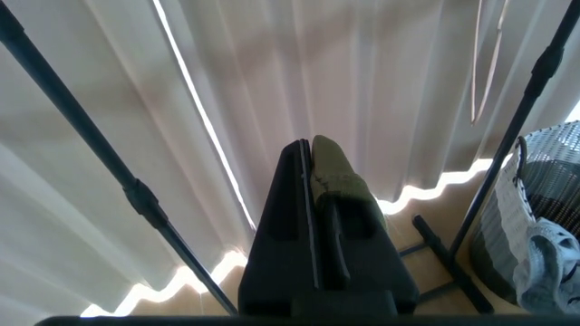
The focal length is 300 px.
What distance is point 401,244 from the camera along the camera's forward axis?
3.686 ft

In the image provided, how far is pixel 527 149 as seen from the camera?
839 millimetres

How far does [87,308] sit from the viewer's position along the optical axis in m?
1.055

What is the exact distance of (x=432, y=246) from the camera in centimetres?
108.8

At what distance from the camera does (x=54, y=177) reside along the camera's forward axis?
679 mm

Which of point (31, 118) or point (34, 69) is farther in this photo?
point (31, 118)

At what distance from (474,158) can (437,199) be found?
0.717 ft

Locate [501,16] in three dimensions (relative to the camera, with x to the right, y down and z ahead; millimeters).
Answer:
(558, -382, 750)

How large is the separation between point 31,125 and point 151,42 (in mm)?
303

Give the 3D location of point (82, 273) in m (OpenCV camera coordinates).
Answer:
(-0.658, 0.353, 0.929)

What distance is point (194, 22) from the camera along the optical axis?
0.548 metres

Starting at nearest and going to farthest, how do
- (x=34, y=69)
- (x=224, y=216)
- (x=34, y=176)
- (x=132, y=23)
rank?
1. (x=34, y=69)
2. (x=132, y=23)
3. (x=34, y=176)
4. (x=224, y=216)

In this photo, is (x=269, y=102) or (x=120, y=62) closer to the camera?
(x=120, y=62)

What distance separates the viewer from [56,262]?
86.5 cm

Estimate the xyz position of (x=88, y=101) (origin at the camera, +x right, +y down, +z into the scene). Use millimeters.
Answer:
(-397, -123, 579)

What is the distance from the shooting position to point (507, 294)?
89.0cm

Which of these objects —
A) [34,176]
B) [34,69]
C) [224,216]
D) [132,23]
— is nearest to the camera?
[34,69]

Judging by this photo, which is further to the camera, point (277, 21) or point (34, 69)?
point (277, 21)

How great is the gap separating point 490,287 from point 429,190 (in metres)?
0.422

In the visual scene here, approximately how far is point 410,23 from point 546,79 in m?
0.301

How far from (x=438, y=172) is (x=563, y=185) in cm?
37.5

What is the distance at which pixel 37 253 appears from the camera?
817mm

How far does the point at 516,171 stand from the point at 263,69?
70.3 centimetres
